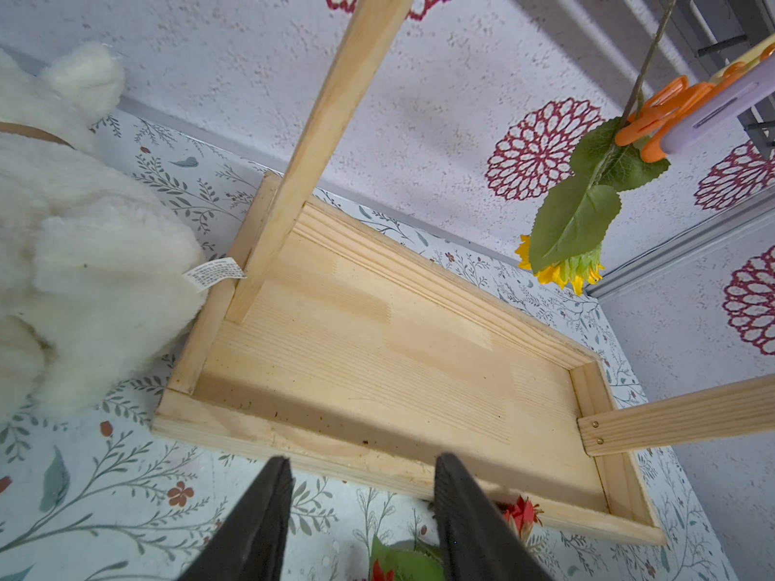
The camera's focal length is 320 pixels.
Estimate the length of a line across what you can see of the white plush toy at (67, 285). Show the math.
Physical size ≈ 25.3 cm
Opposite edges: (67, 54), (67, 415)
Size in pixels = 415 - 54 = 361 px
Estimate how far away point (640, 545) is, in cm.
39.2
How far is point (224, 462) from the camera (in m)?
0.24
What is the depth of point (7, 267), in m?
0.13
